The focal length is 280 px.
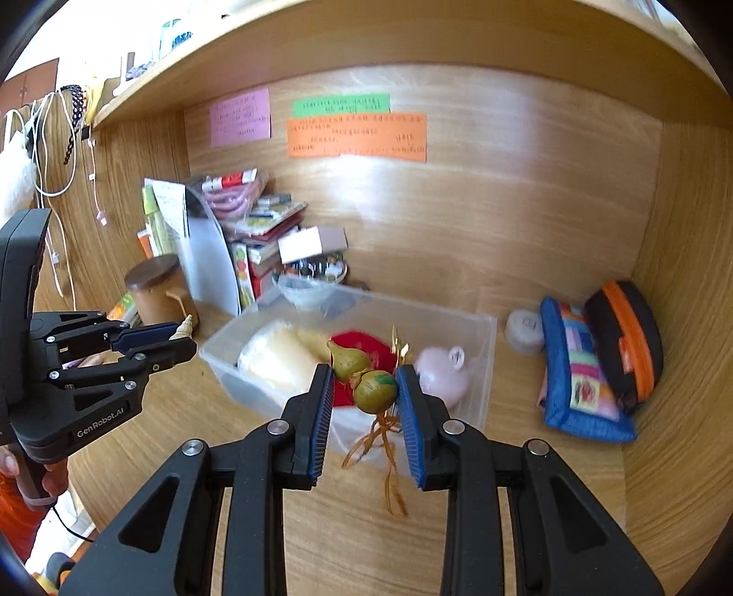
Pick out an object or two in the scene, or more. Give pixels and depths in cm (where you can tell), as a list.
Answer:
- pink piggy bank [442, 374]: 24.3 cm
- blue patchwork pouch [582, 367]: 21.6 cm
- black-and-orange case [626, 337]
- small green-brown gourd charm [364, 383]: 11.1 cm

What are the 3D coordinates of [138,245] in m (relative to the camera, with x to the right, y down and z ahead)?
(-0.409, -0.110, 0.387)

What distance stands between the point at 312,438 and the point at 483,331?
0.243m

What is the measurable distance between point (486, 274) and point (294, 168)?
0.319 meters

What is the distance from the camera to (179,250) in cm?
40.3

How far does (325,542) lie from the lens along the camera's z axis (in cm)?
16.2

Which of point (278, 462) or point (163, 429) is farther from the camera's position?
point (163, 429)

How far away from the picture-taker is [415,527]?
0.172 m

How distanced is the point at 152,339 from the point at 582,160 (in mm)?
458

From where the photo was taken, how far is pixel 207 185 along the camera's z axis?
35.8 centimetres

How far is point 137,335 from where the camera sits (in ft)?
0.493

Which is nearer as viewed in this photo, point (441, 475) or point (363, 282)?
point (441, 475)

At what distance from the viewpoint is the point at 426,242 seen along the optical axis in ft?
1.221

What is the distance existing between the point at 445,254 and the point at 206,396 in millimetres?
351

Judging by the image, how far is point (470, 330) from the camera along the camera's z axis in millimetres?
280

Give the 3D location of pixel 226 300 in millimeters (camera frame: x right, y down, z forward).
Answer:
(-211, -8, 404)

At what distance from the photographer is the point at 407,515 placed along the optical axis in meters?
0.182

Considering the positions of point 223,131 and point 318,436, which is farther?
point 223,131
